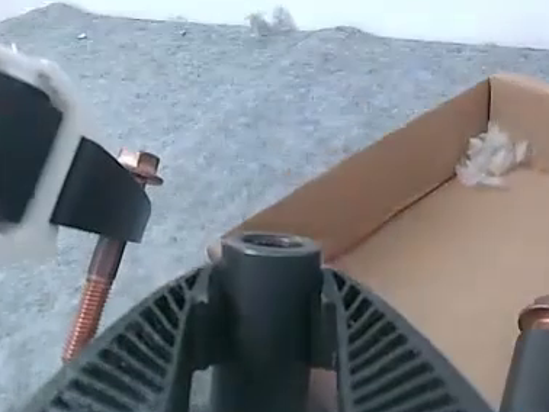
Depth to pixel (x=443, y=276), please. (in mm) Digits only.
249

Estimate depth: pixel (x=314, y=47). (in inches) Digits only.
18.0

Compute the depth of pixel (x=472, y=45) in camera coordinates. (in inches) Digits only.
16.1

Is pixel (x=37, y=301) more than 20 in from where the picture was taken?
No.

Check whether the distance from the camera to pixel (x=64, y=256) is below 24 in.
Yes.

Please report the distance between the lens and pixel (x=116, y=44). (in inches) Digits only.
21.4

